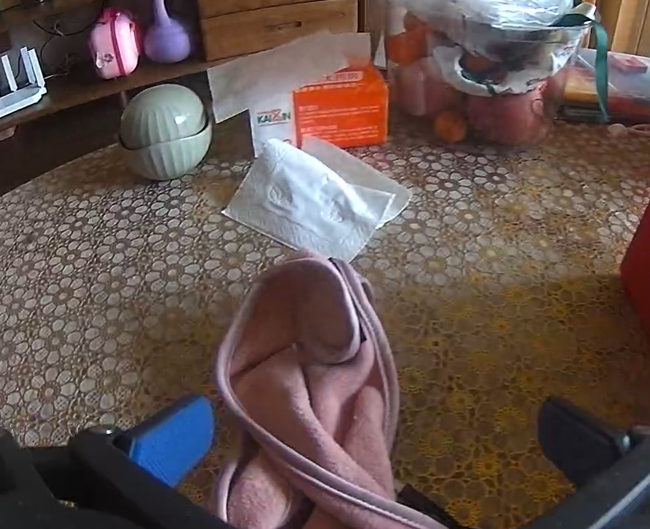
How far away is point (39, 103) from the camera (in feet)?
4.561

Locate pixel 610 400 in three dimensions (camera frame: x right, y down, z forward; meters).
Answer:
(0.173, 0.083, 0.267)

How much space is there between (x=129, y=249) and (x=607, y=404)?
1.202 ft

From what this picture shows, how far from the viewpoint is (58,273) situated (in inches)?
14.89

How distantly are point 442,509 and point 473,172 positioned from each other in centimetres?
30.2

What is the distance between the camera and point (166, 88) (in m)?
0.420

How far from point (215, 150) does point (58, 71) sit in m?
1.438

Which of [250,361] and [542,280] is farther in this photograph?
[542,280]

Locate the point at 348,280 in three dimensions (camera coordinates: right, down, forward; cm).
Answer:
(1.3, 0.9, 28.0)

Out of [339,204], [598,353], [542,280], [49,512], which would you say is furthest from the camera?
[339,204]

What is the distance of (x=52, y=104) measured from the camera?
1.364 metres

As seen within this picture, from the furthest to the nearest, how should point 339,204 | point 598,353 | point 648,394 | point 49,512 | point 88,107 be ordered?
point 88,107
point 339,204
point 598,353
point 648,394
point 49,512

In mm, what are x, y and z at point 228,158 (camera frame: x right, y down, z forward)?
(-93, -100, 472)

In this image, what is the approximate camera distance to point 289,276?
283 millimetres

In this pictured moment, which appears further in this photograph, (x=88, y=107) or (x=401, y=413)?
(x=88, y=107)

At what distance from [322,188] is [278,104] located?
90 mm

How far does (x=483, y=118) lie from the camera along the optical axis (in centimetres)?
44.5

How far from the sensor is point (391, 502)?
20.7 cm

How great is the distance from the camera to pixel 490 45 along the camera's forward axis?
1.284ft

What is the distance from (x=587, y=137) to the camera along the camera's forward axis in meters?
0.483

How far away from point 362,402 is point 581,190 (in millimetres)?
300

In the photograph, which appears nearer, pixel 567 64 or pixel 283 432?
pixel 283 432

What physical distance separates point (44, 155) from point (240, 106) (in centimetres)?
127.1
